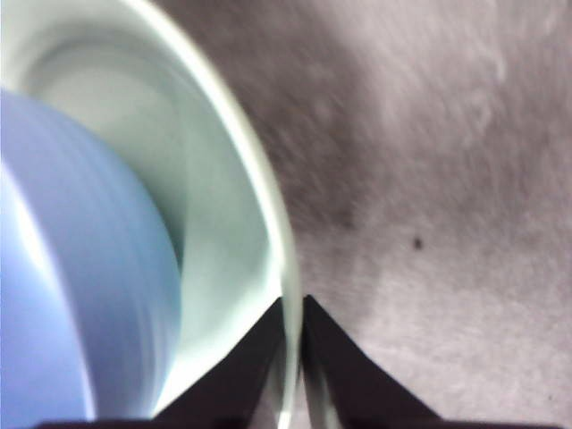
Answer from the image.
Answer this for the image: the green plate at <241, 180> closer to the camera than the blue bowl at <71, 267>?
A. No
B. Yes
A. No
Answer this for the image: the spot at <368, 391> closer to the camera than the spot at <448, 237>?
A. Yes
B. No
A. Yes
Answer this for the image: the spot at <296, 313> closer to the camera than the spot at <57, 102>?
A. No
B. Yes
B. Yes
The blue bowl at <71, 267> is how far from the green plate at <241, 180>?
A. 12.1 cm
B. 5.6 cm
B. 5.6 cm
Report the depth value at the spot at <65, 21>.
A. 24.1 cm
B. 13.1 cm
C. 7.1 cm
B. 13.1 cm
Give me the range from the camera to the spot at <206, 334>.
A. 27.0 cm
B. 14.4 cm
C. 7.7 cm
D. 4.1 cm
B. 14.4 cm
